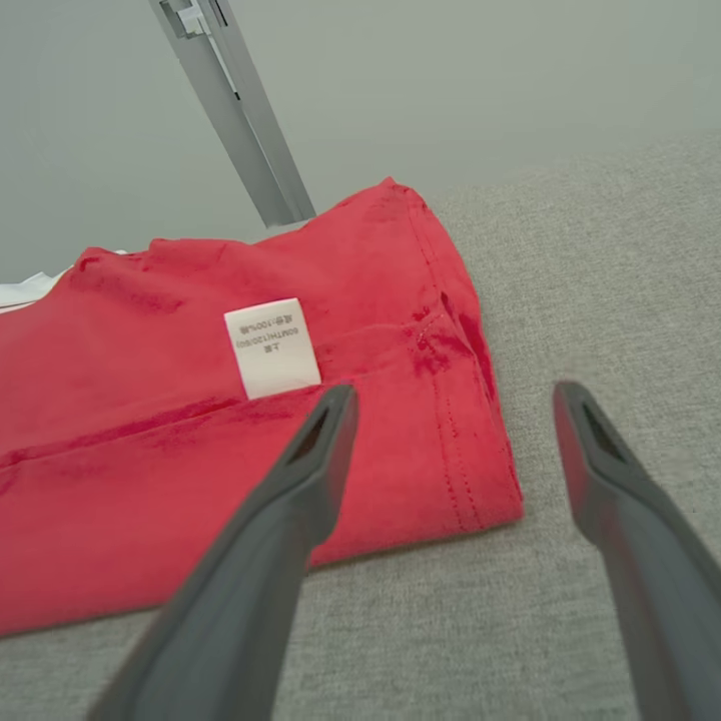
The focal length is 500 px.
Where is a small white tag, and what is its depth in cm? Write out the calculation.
Position in the image: (264, 326)
Edge pixels: (260, 304), (284, 391)
Apparent span = sqrt((284 - 260)**2 + (391 - 304)**2) = 90 px
Physical span ~ 3.2 cm
Depth = focal length * physical span / apparent span = 500 * 3.2 / 90 = 17.8 cm
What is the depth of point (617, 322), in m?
0.19
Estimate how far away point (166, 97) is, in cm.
56.0
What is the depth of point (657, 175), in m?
0.28
